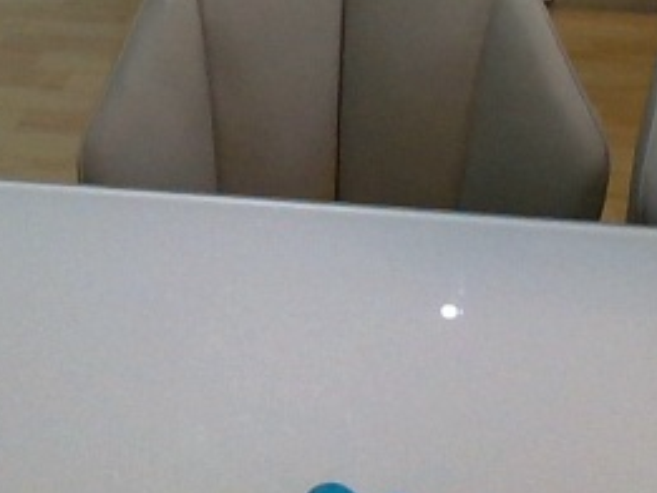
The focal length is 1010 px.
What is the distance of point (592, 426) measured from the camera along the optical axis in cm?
63.3

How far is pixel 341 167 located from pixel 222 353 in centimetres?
31.8

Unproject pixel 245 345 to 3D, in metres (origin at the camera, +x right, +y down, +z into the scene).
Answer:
(-0.057, 0.068, 0.690)

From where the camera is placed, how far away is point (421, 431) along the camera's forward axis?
2.033 ft

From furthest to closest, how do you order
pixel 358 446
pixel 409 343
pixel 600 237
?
pixel 600 237 > pixel 409 343 > pixel 358 446

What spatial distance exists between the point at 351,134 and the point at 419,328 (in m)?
0.275

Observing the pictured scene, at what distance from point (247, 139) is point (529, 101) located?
0.257 meters

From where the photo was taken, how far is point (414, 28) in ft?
2.911

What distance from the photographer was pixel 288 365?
67.3 centimetres

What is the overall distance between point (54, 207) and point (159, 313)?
17.7 centimetres

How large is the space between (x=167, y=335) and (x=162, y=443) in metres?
0.109

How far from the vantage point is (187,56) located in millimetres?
892

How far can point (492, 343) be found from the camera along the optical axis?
2.298ft

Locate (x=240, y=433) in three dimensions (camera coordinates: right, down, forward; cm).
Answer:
(-5.3, 11.3, 61.1)

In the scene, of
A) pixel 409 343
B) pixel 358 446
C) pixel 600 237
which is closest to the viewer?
pixel 358 446

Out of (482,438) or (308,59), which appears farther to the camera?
(308,59)

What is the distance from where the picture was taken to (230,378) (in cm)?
65.7

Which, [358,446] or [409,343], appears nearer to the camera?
[358,446]

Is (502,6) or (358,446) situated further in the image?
(502,6)

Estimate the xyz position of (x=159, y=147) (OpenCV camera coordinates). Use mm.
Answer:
(-151, -89, 891)

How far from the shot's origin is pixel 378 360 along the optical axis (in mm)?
679

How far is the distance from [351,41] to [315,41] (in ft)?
0.104

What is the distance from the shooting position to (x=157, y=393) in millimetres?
642
